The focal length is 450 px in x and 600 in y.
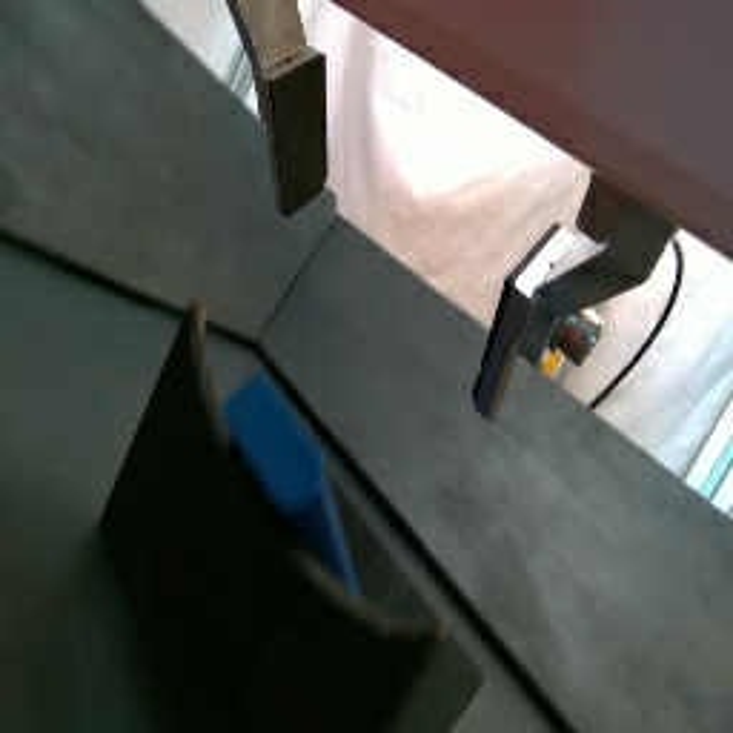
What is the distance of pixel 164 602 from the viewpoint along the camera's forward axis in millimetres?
145

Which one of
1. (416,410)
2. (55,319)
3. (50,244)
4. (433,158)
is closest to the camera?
(55,319)

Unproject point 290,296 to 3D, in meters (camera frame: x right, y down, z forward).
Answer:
(-0.077, -0.063, 0.512)

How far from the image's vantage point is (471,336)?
46.9 centimetres

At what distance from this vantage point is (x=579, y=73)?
0.069 meters

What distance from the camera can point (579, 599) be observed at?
31.0 centimetres

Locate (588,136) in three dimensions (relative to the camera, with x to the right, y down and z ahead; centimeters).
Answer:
(3.7, -2.8, 7.1)

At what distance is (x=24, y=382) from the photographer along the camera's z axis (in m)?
0.205

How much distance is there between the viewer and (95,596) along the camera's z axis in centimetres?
14.8

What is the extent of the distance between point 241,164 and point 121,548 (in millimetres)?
384

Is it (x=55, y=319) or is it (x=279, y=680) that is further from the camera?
(x=55, y=319)

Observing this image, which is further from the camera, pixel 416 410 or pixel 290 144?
pixel 416 410

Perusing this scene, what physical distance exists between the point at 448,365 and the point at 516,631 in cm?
20.0

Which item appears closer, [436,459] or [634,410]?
[436,459]

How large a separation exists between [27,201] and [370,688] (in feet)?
1.097

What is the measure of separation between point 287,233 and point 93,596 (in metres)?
0.420

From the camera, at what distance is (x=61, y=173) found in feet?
1.057

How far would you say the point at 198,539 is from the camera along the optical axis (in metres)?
0.140

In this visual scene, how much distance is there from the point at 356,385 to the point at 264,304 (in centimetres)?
12.9

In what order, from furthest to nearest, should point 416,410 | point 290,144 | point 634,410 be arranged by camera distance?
point 634,410 > point 416,410 > point 290,144

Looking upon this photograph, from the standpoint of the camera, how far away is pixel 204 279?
0.419 meters

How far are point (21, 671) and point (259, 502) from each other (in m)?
0.069

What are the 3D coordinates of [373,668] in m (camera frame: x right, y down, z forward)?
(0.004, 0.052, 0.102)
